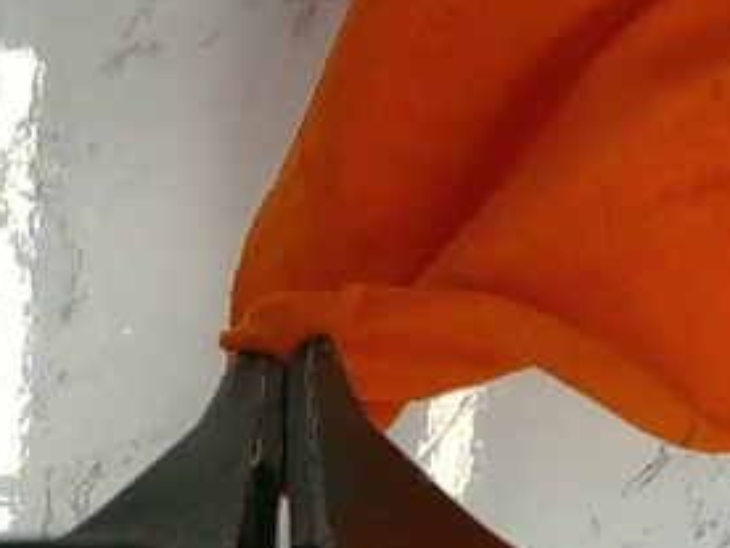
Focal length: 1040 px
Is point (308,263) further back in the scene than point (67,456)? Answer: no
What is the distance between the camera and point (263,1)? Report lengths in centimetres. Answer: From the viewpoint of this photo, point (263,1) is 28.0cm away.
Quick one: point (96,292) nearer the lens than point (699,501)? Answer: yes
Judge whether point (178,377) lies more than 70cm away from the camera. Answer: no
